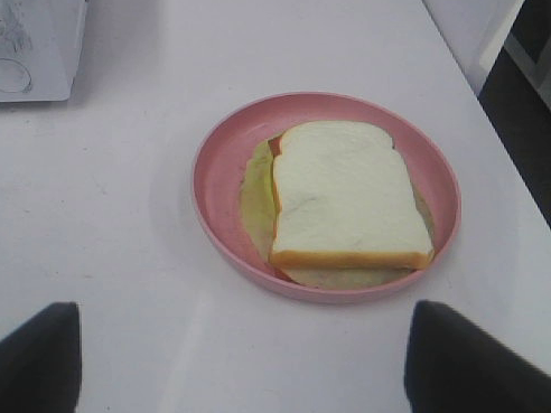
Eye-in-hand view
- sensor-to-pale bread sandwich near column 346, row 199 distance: 395 mm
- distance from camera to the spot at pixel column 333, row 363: 372 mm
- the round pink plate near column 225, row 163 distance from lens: 461 mm
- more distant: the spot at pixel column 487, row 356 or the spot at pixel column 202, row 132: The spot at pixel column 202, row 132
